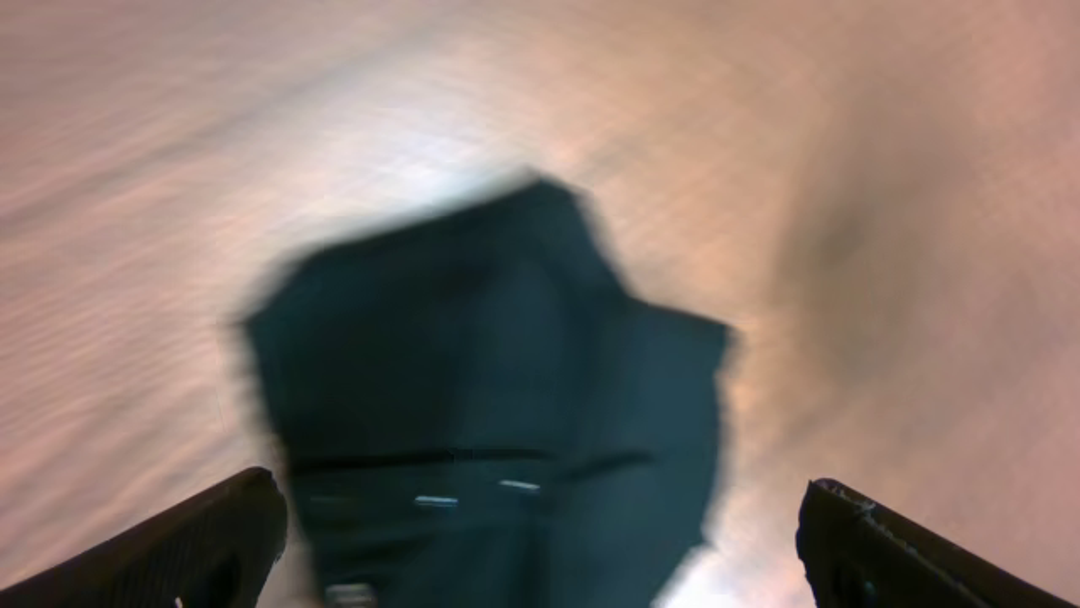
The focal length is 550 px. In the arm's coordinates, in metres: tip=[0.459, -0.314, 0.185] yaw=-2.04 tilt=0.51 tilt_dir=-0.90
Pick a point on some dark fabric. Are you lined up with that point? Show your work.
Dark fabric: at (478, 380)
Spot straight below the gripper: (455, 372)
Error right in the picture ≈ 0.011 m
Error up in the picture ≈ -0.004 m
Picture right, in the arm's axes = (cos(yaw), sin(yaw)) = (cos(-2.04), sin(-2.04)) = (-0.452, -0.892)
Picture up, in the arm's axes = (-sin(yaw), cos(yaw)) = (0.892, -0.452)
Move = error right × picture right + error up × picture up = 0.011 × (-0.452, -0.892) + (-0.004) × (0.892, -0.452) = (-0.009, -0.008) m
Target = tip + move = (0.459, -0.314) + (-0.009, -0.008) = (0.450, -0.322) m
Length of the move = √((-0.009)² + (-0.008)²) = 0.012 m
Lined up (within 0.02 m)? 0.012 < 0.02, so yes
